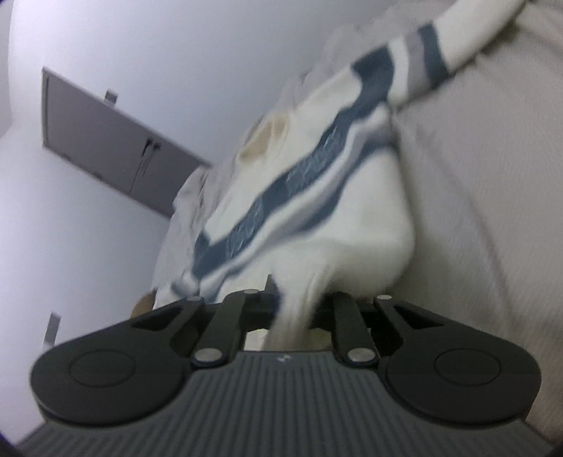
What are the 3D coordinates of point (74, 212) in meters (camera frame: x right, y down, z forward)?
(-1.763, -0.090, 1.690)

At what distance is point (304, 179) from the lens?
1.187 feet

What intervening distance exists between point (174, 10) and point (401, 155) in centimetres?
123.2

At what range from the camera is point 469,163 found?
19.1cm

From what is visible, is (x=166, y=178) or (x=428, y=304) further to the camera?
(x=166, y=178)

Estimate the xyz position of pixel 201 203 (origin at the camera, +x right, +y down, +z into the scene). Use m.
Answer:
(-0.284, -0.067, 0.857)

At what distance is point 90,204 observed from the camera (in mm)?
1820

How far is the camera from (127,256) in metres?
1.91

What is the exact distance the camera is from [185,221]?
2.816ft

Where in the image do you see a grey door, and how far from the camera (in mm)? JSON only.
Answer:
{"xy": [105, 140], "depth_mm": 1530}

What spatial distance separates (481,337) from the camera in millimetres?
54

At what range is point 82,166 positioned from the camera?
1771 mm

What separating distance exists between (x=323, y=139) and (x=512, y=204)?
279mm

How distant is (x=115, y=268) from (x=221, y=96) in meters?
1.56

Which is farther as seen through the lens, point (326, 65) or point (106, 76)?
point (106, 76)

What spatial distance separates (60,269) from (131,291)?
0.65 meters

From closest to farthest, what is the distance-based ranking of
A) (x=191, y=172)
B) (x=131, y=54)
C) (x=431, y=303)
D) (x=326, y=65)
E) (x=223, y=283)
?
(x=431, y=303) < (x=223, y=283) < (x=326, y=65) < (x=131, y=54) < (x=191, y=172)

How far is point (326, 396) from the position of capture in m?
0.04
